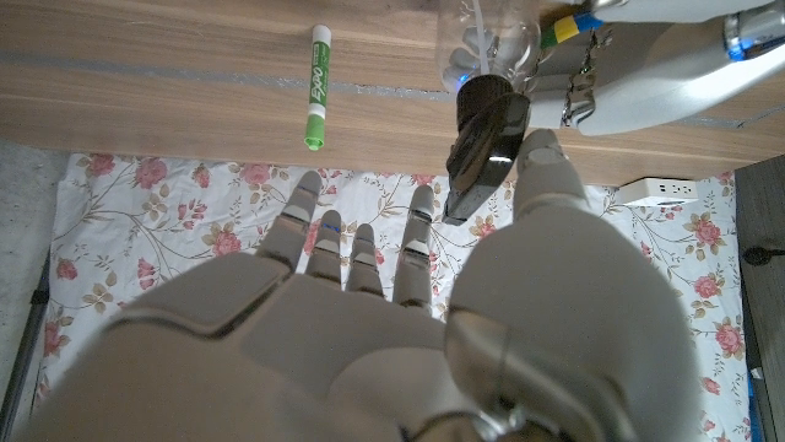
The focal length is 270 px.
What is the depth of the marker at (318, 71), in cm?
26.4
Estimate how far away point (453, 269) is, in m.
0.628
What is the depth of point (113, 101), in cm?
38.8
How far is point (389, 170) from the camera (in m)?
0.610
